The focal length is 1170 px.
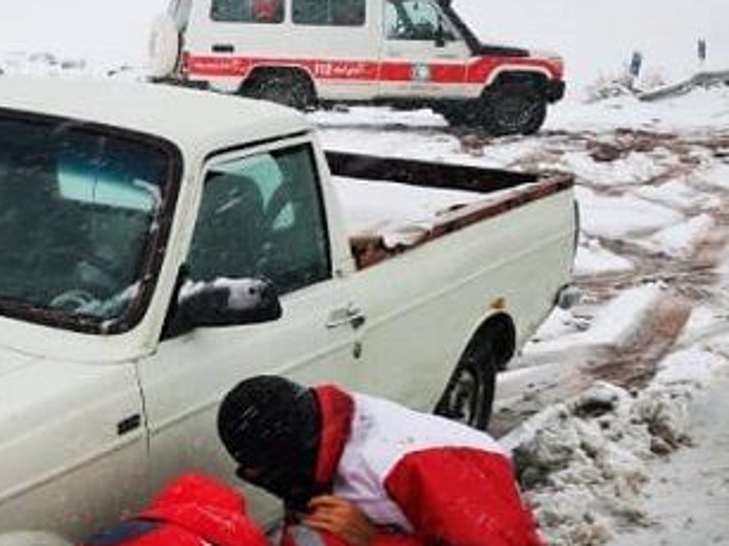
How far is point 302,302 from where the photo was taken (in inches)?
151

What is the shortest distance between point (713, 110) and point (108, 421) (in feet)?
68.8

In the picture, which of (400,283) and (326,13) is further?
(326,13)

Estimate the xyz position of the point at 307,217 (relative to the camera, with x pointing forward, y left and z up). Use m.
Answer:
(4.05, 0.20, 0.19)

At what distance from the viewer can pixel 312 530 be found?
10.1 ft

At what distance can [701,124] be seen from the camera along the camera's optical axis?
19575mm

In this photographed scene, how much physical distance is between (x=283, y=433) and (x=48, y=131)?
1.25m

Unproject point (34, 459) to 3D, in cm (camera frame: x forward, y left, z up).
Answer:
(267, 78, -44)

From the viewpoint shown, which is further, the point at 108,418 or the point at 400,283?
the point at 400,283

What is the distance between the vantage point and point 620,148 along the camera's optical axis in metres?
15.8

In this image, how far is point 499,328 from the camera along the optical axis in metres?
5.42

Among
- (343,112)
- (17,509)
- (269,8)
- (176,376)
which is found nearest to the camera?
(17,509)

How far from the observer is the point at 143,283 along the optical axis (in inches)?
125

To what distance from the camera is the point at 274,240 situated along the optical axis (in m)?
3.87

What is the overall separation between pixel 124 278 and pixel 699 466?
324cm

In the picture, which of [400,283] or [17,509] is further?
[400,283]

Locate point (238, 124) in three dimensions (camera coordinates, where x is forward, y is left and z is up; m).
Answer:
(3.78, 0.41, 0.47)

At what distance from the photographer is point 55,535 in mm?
2751

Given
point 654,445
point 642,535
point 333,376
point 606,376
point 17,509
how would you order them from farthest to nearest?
point 606,376 → point 654,445 → point 642,535 → point 333,376 → point 17,509

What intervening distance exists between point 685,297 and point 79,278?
20.1 feet

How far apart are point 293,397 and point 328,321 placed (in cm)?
89

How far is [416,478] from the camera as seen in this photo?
301cm

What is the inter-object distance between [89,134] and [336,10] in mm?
13153
